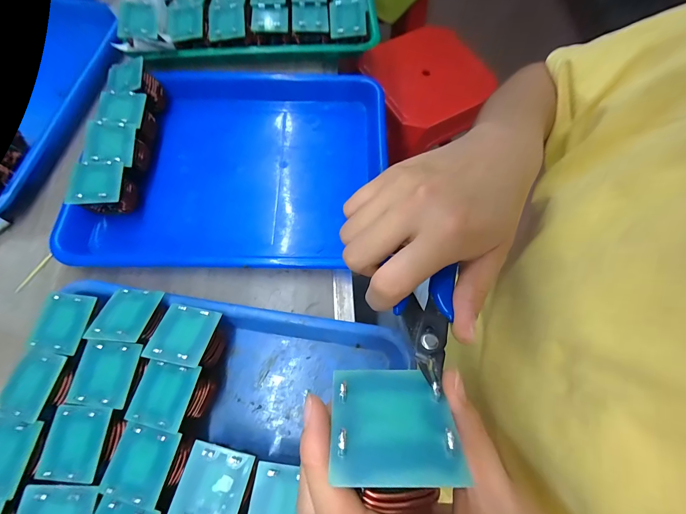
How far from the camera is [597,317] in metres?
0.178

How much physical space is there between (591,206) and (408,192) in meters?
0.149

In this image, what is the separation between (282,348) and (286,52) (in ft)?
1.227

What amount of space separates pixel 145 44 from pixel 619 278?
52.9 cm

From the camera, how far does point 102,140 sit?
305mm

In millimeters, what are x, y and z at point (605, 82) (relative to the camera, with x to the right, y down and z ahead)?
(189, -126, 216)

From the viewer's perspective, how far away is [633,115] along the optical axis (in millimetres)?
199

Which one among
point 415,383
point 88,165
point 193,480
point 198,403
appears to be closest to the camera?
point 415,383

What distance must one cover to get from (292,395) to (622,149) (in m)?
0.311

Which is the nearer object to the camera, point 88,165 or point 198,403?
point 198,403

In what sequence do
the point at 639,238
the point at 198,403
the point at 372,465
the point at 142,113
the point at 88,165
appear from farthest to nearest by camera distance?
the point at 142,113 → the point at 88,165 → the point at 198,403 → the point at 639,238 → the point at 372,465

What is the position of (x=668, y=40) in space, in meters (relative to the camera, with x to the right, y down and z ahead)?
(0.207, -0.138, 0.191)

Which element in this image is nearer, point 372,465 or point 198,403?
point 372,465

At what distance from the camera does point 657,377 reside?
0.487ft

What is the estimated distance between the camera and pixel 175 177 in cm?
35.0

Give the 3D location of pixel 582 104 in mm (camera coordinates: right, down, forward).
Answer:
(183, -116, 229)

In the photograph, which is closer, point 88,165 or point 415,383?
point 415,383

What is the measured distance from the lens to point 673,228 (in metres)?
0.160

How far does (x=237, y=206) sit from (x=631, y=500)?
374 millimetres

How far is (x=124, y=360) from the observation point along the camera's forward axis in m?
0.237

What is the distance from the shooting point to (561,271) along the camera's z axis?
208mm

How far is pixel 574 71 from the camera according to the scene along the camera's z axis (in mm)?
234

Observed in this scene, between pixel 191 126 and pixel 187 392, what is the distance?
12.03 inches
